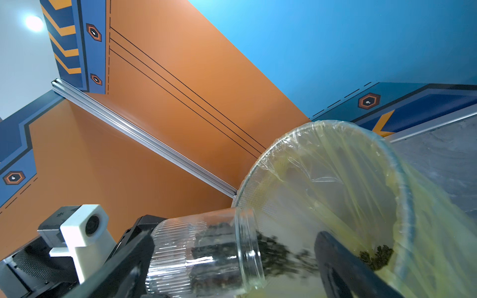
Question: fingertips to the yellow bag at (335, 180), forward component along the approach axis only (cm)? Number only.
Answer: 17.8

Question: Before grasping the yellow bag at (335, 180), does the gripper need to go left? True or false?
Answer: false

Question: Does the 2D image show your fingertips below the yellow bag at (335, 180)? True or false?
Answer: true

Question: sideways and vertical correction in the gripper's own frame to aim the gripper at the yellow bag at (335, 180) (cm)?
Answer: 18.0 to the right, then 9.6 down

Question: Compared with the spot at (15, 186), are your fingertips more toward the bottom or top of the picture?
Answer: bottom

